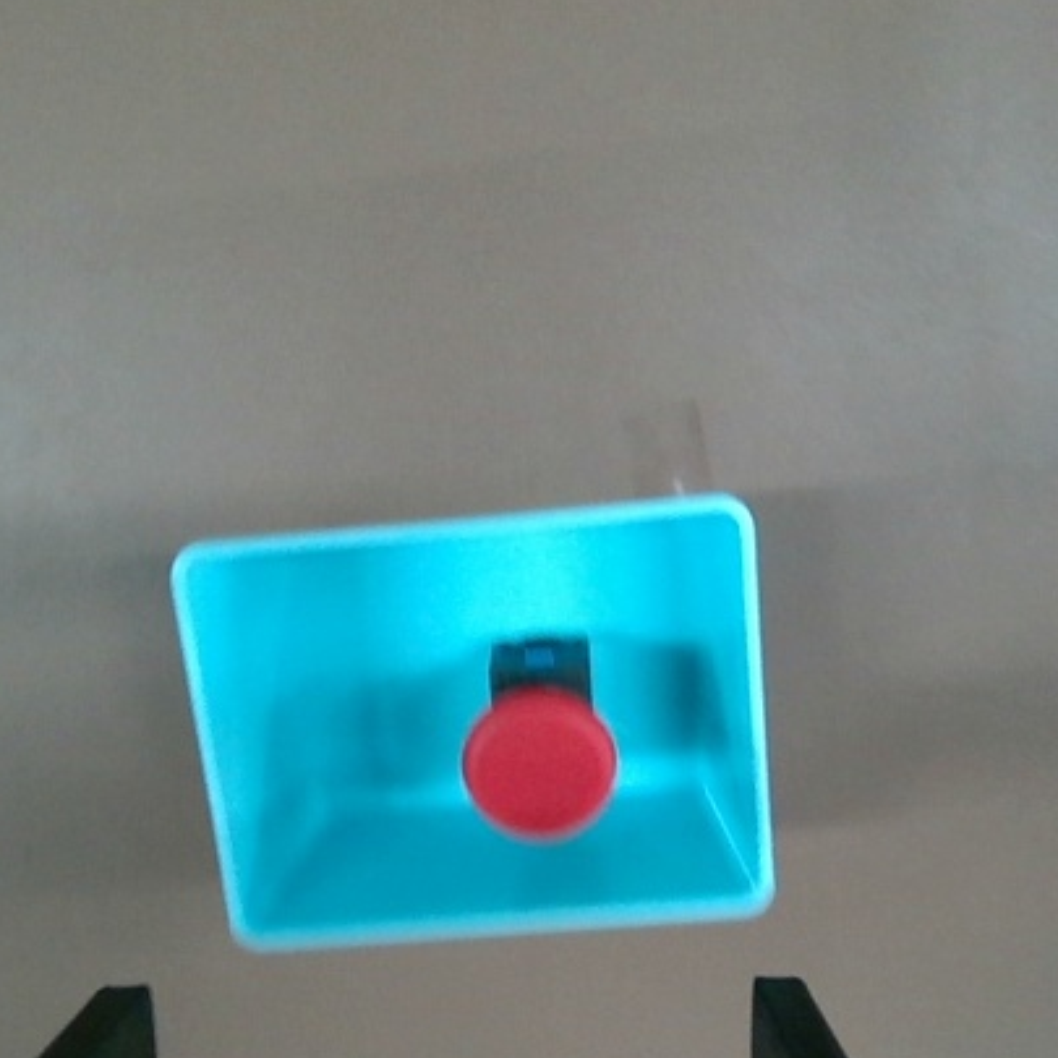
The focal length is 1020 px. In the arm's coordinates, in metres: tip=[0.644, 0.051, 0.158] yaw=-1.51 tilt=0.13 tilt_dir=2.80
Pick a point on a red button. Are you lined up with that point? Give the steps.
Red button: at (542, 756)
Going straight down, the gripper lands at: (502, 783)
Gap right in the image ≈ 0.010 m
Gap up in the image ≈ 0.007 m
Image right, in the arm's axes = (cos(yaw), sin(yaw)) = (cos(-1.51), sin(-1.51)) = (0.061, -0.998)
Image up, in the arm's axes = (-sin(yaw), cos(yaw)) = (0.998, 0.061)
Move = gap right * image right + gap up * image up = 0.010 * (0.061, -0.998) + 0.007 * (0.998, 0.061) = (0.008, -0.010) m
Target = tip + move = (0.644, 0.051) + (0.008, -0.010) = (0.652, 0.041) m
Distance to move = sqrt(0.008^2 + (-0.010)^2) = 0.013 m
Lined up (within 0.02 m)? 0.013 < 0.02, so yes
